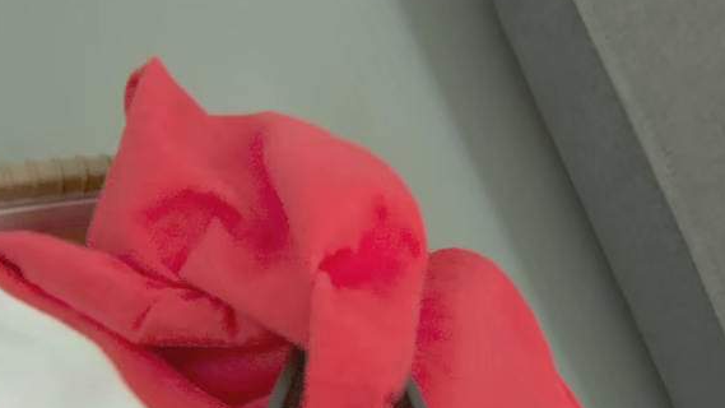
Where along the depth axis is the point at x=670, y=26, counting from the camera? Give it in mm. 371 mm.
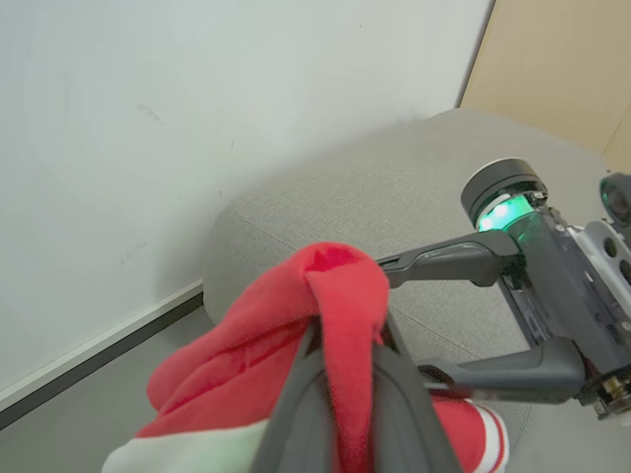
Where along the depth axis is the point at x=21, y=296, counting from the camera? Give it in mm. 563 mm.
